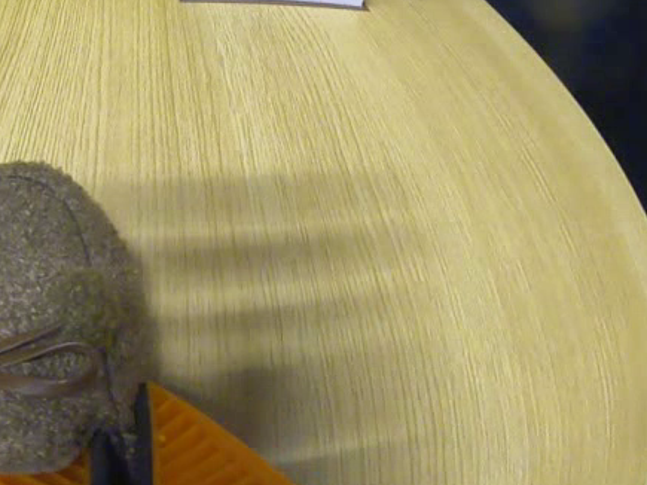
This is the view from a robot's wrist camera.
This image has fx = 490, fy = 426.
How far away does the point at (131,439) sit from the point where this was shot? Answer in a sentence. The distance between the lens and the point at (131,439) is 11.1 cm.
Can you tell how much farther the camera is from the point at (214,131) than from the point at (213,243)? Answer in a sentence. Along the optical axis, the point at (214,131) is offset behind the point at (213,243) by 3.8 cm.
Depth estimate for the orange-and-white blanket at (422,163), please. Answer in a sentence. No orange-and-white blanket in view, so I can't say.
